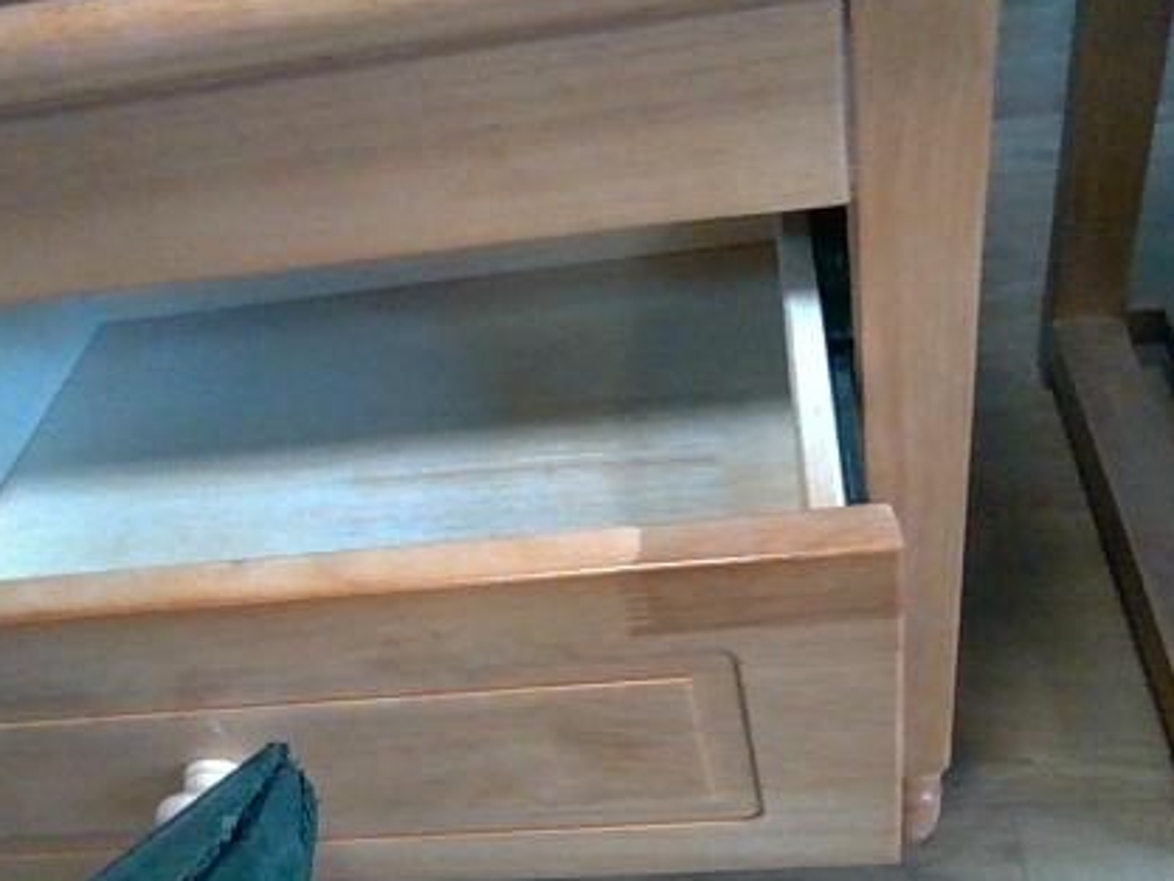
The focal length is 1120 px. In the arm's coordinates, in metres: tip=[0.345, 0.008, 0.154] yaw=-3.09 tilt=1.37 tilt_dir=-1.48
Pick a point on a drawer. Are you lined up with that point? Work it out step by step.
Drawer: pixel (575, 676)
Going straight down, the gripper lands: below the picture
Gap right in the picture ≈ -0.049 m
Gap up in the picture ≈ 0.118 m
Picture right, in the arm's axes = (cos(yaw), sin(yaw)) = (cos(-3.09), sin(-3.09)) = (-0.999, -0.052)
Picture up, in the arm's axes = (-sin(yaw), cos(yaw)) = (0.052, -0.999)
Move = gap right × picture right + gap up × picture up = -0.049 × (-0.999, -0.052) + 0.118 × (0.052, -0.999) = (0.055, -0.115) m
New position = tip + move = (0.345, 0.008) + (0.055, -0.115) = (0.400, -0.107) m
Distance to move = √(0.055² + (-0.115)²) = 0.127 m
Lined up (within 0.02 m)? 0.127 ≥ 0.02, so no
